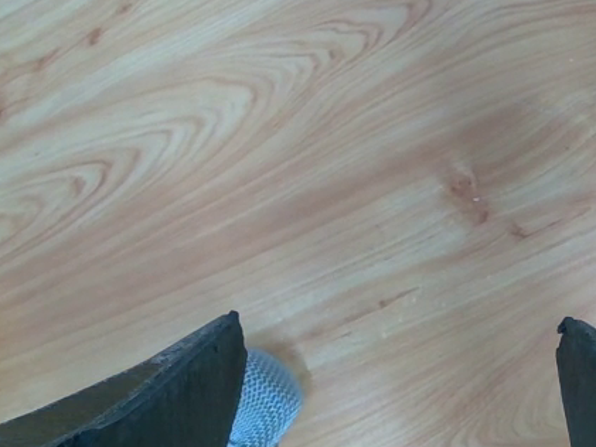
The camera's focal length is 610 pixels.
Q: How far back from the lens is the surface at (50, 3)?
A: 35.3 centimeters.
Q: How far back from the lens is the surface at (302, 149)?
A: 31.9 centimeters.
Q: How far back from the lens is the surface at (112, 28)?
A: 34.4 centimeters.
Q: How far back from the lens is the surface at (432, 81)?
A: 30.6 centimeters.
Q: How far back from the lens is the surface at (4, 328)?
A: 34.8 centimeters.
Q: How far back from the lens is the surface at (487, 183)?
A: 29.7 centimeters.
